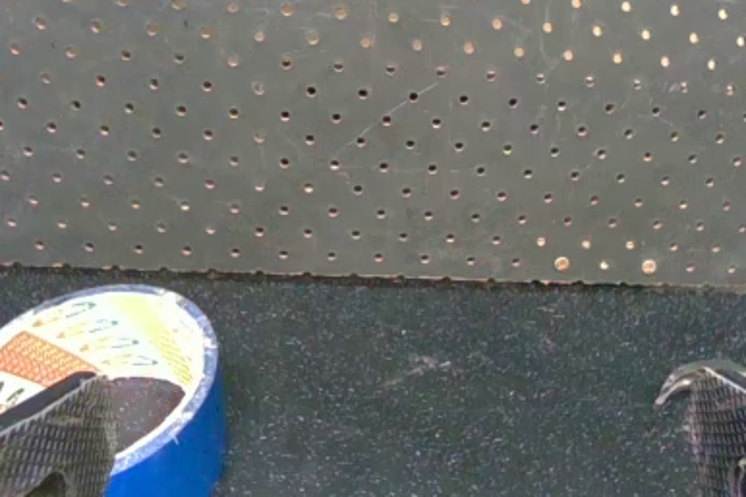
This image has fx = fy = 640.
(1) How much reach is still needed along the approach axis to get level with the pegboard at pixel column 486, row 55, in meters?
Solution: 0.234 m forward.
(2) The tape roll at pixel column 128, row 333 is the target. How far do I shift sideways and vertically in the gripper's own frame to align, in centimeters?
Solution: Go 12.0 cm to the left and 10.9 cm down.
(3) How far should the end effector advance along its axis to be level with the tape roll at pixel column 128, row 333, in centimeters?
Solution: It's 13.2 cm.
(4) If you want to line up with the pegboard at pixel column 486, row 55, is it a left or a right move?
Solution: It's right for the pegboard at pixel column 486, row 55.
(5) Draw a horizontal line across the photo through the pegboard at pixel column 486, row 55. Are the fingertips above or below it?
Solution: In the photo, the fingertips are below the pegboard at pixel column 486, row 55.
